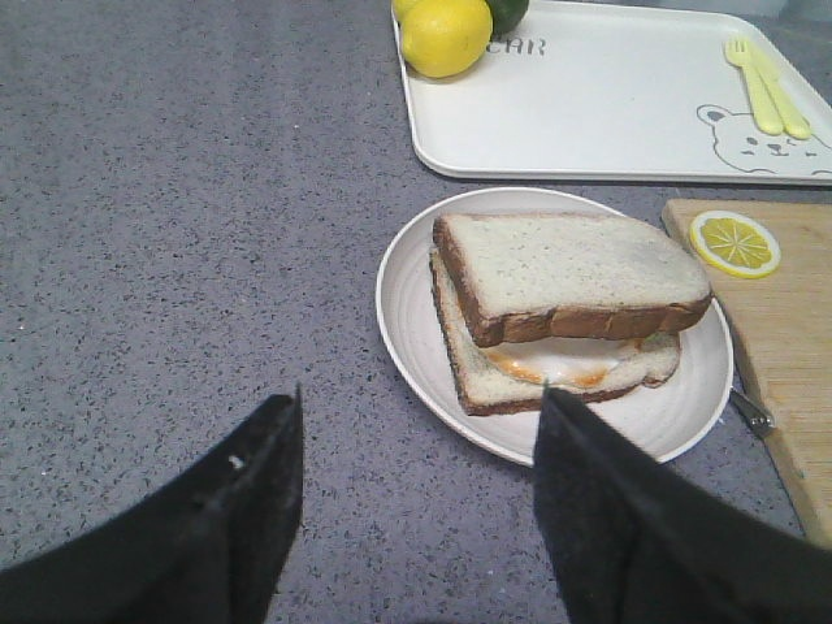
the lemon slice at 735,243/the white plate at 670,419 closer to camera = The white plate.
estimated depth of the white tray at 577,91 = 21.7 inches.
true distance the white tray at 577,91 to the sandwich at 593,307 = 12.0 inches.
